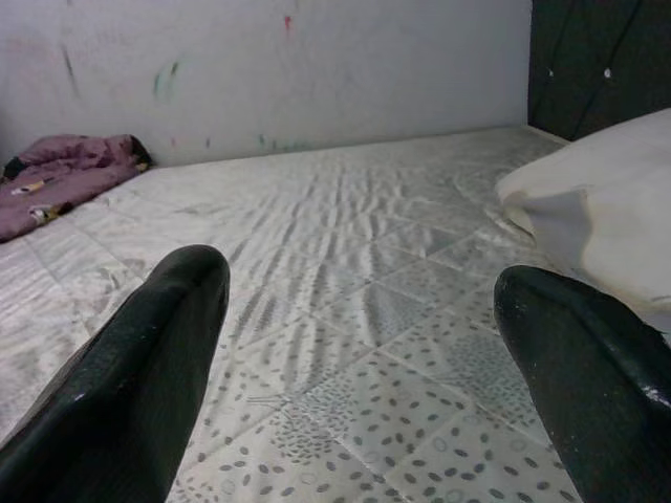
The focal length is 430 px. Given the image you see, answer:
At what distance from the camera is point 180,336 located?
73 millimetres

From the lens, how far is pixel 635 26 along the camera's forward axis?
78.3 cm

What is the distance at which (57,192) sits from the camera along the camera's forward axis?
1.160 m

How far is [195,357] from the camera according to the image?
83mm

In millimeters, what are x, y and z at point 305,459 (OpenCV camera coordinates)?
(-22, 149, 302)

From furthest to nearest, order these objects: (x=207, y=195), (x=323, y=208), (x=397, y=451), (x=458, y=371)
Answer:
1. (x=207, y=195)
2. (x=323, y=208)
3. (x=458, y=371)
4. (x=397, y=451)

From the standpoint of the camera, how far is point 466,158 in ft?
3.458

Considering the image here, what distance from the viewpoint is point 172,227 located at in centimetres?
83.4

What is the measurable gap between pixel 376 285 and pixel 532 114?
1024mm

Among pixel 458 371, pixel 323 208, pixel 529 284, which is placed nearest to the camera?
pixel 529 284

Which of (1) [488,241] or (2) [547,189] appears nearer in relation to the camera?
(2) [547,189]

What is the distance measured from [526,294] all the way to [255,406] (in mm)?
314

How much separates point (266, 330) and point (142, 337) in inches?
15.96

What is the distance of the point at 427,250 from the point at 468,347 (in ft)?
0.740

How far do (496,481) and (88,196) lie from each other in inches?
48.10

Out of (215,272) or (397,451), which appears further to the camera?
(397,451)

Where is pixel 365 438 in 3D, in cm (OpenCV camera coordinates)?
(2.1, 13.9, 31.4)

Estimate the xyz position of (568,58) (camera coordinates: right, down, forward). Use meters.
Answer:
(0.561, -0.464, 1.023)

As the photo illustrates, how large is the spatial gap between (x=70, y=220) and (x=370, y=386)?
3.031 feet

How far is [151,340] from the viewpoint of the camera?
65 mm

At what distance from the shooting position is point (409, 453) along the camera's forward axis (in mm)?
297

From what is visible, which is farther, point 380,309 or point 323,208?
point 323,208

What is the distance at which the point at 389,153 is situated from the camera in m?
1.211
